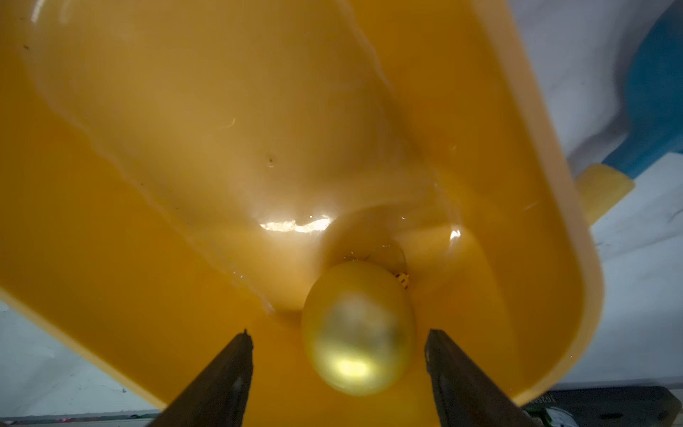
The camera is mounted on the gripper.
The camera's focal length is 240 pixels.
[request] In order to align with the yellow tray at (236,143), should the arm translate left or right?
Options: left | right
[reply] left
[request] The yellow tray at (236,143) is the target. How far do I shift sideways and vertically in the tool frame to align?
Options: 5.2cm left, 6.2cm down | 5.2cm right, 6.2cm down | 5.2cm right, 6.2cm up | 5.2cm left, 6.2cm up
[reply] 5.2cm left, 6.2cm up
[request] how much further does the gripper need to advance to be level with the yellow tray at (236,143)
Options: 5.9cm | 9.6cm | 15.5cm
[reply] 5.9cm
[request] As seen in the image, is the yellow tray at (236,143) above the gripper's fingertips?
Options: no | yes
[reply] yes
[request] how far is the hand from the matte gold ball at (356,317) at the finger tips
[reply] 1.7cm
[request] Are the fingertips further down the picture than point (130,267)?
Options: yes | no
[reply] yes
